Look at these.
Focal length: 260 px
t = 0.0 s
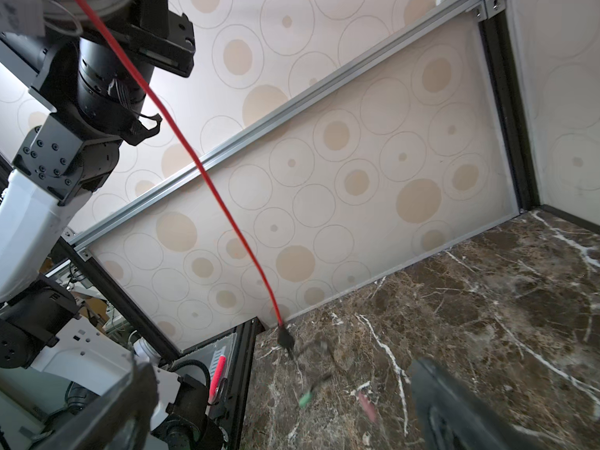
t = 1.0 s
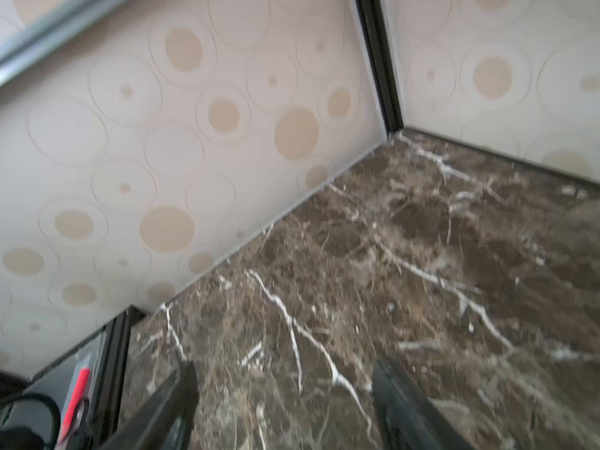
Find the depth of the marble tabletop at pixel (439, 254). 35.8 cm.
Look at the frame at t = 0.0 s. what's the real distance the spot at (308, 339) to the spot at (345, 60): 55.7 cm.
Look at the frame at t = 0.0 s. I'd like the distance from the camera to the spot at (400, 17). 50.3 cm.
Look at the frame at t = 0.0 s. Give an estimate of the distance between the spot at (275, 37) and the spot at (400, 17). 23.9 cm.
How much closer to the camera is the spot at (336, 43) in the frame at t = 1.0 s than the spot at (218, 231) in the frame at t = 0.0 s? 14.0 cm.
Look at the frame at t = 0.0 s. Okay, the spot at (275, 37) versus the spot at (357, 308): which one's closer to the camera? The spot at (275, 37).
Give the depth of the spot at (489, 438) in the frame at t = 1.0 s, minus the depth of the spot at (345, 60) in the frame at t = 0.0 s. -29.4 cm.
